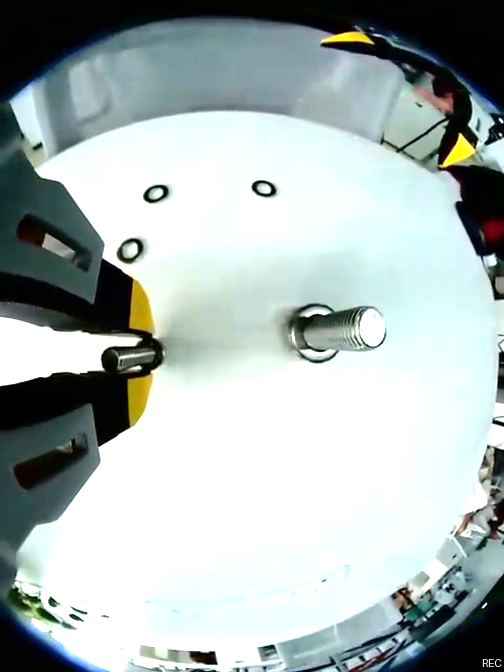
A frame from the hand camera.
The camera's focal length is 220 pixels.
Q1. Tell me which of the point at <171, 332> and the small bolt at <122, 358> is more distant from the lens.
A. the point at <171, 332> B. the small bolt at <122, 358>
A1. A. the point at <171, 332>

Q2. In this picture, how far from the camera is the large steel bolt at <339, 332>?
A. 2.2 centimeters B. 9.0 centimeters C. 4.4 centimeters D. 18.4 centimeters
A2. B. 9.0 centimeters

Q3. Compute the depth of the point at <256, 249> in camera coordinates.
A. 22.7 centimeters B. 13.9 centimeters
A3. B. 13.9 centimeters

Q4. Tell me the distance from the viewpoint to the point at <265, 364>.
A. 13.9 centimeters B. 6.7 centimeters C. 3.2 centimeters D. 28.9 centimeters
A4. A. 13.9 centimeters

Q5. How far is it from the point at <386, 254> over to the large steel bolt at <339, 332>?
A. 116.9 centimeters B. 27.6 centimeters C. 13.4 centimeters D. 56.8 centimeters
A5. C. 13.4 centimeters

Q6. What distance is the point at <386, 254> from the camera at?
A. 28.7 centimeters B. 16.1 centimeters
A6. B. 16.1 centimeters

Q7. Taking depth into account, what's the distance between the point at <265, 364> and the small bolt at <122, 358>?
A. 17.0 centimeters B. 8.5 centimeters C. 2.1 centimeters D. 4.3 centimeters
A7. B. 8.5 centimeters

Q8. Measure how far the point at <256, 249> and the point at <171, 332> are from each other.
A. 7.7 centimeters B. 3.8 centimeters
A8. A. 7.7 centimeters

